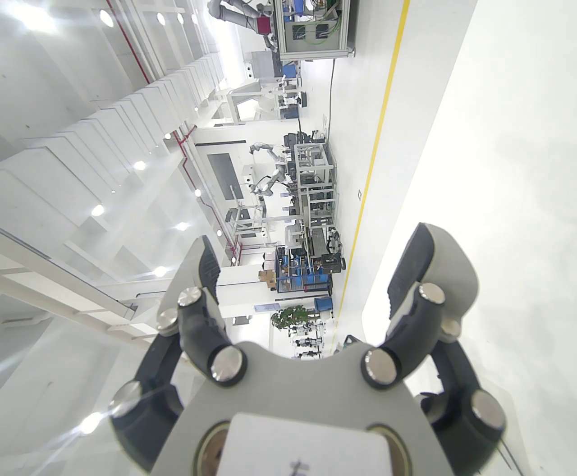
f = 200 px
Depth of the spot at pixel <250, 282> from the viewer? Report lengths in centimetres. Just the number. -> 667.4
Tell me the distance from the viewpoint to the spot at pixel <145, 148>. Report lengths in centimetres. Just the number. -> 569.9
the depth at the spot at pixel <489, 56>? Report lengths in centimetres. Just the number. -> 21.9
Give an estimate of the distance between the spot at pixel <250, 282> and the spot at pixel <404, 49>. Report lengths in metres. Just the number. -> 6.643
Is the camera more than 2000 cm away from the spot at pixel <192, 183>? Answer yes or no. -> no
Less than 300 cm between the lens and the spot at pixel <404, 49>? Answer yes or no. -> yes
